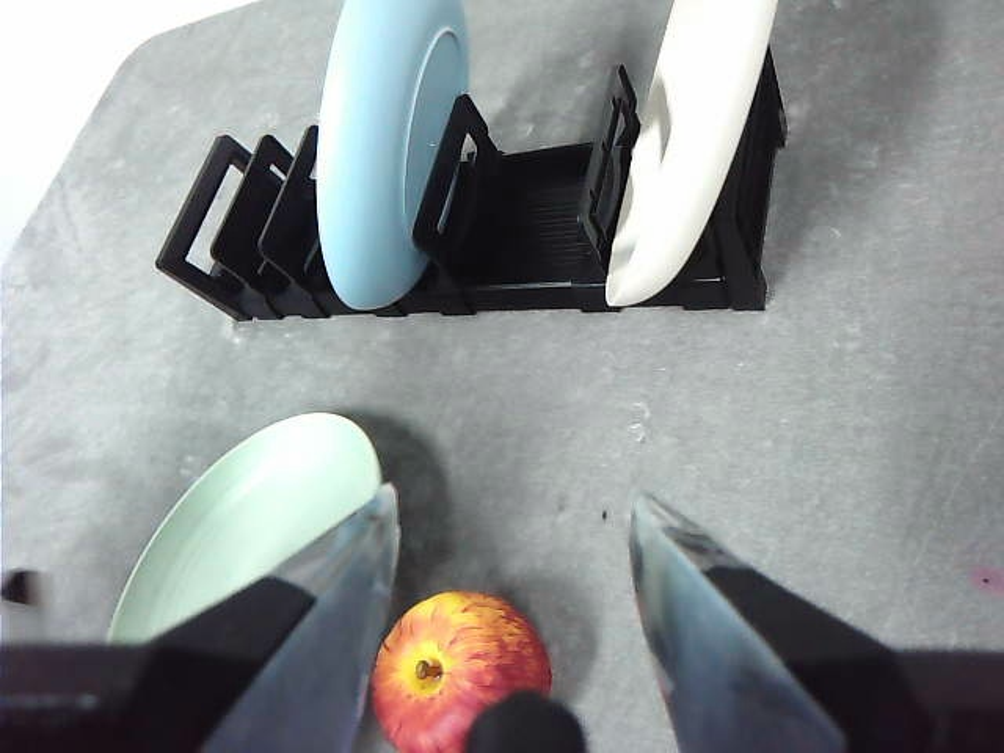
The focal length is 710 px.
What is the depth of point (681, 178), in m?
0.251
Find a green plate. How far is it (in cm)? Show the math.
Pixel: (294, 479)
Opposite edges: (119, 602), (363, 431)
Apparent span = sqrt((363 - 119)^2 + (602 - 431)^2) = 298 px
True span: about 18.2 cm
Depth = focal length * true span / apparent span = 710 * 18.2 / 298 = 43.4 cm
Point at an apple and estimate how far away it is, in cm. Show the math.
Pixel: (461, 651)
Opposite edges: (378, 720), (526, 618)
Apparent span = sqrt((526 - 378)^2 + (720 - 618)^2) = 180 px
True span: about 7.4 cm
Depth = focal length * true span / apparent span = 710 * 7.4 / 180 = 29.2 cm
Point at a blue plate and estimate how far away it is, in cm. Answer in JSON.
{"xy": [396, 82], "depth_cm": 31.7}
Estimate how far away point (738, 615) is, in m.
0.087
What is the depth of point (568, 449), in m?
0.378
